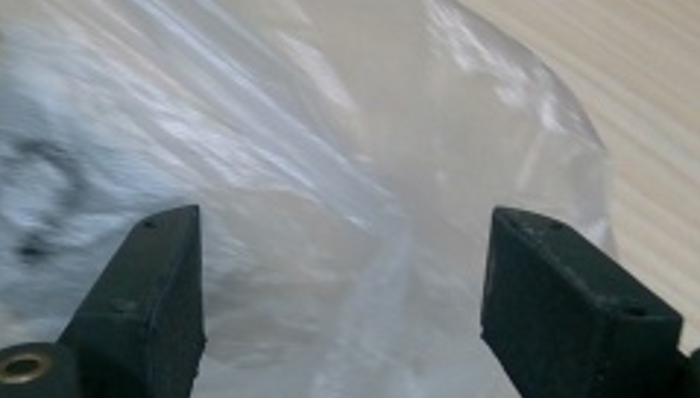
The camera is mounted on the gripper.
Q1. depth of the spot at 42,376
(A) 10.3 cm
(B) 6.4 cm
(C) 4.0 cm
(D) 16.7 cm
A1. B

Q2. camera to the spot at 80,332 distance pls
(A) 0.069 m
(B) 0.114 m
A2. A

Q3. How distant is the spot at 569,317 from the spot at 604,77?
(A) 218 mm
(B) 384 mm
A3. A

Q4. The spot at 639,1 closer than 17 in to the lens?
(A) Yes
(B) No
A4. A

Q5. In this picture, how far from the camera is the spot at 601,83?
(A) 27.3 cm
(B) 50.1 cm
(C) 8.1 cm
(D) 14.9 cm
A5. A

